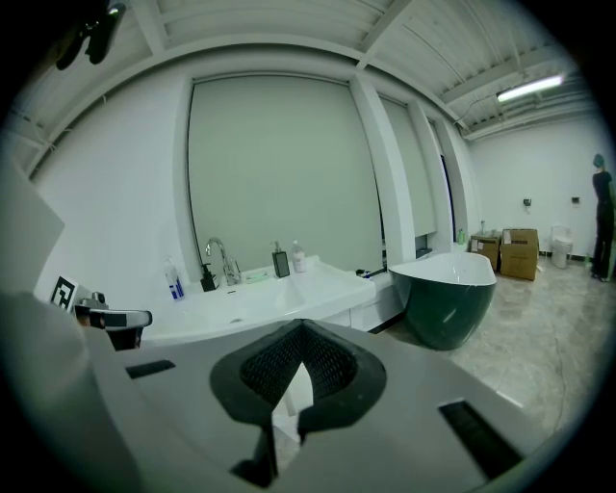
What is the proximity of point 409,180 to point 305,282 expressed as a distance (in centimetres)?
155.3

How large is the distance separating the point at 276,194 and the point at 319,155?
0.467 m

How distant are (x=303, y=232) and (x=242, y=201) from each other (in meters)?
0.475

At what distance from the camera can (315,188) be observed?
1036mm

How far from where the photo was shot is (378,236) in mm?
1276

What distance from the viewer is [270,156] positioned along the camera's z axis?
0.916 metres

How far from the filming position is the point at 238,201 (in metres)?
0.887

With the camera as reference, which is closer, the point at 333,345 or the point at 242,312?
the point at 333,345

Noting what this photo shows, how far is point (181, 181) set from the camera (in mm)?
705

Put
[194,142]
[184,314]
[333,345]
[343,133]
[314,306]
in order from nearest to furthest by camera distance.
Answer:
[333,345] → [314,306] → [184,314] → [194,142] → [343,133]

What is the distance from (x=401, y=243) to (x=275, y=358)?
4.357 feet

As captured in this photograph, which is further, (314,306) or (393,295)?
(393,295)

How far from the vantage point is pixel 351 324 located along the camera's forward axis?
450 millimetres

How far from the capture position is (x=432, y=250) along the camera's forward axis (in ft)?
5.203

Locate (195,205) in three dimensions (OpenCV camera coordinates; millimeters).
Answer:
(-738, -274, 805)

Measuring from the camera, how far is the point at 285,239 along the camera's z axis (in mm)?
1009

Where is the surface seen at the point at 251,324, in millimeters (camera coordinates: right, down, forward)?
(-137, 189, 320)

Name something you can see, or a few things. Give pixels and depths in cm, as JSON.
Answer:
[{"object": "vanity", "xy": [280, 298], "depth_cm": 68.9}]
